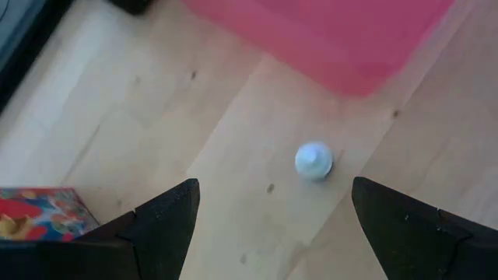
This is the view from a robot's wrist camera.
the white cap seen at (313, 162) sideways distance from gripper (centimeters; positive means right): 1.8
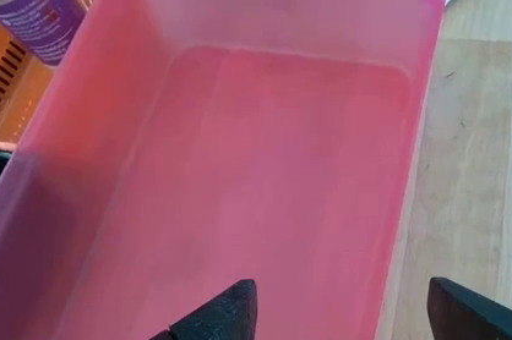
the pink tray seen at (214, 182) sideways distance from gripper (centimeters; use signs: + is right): -6.5
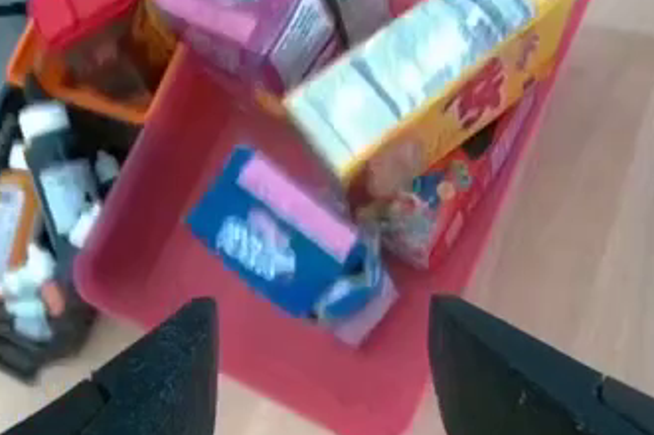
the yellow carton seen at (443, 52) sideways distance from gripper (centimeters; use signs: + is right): 6.0
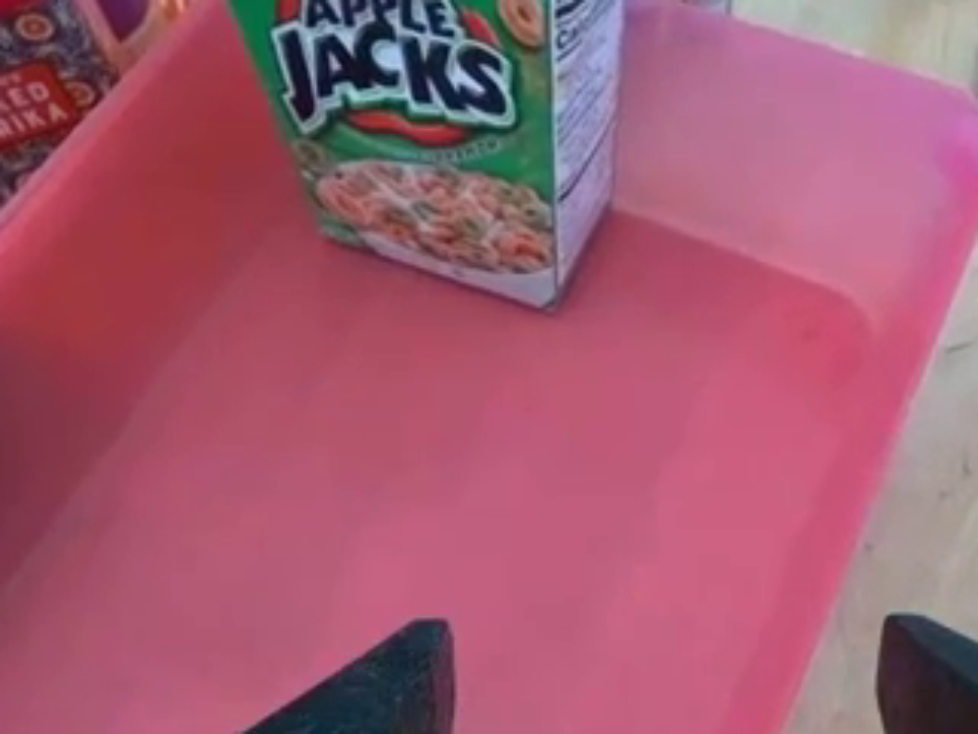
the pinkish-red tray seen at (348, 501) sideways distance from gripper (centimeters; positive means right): -6.6
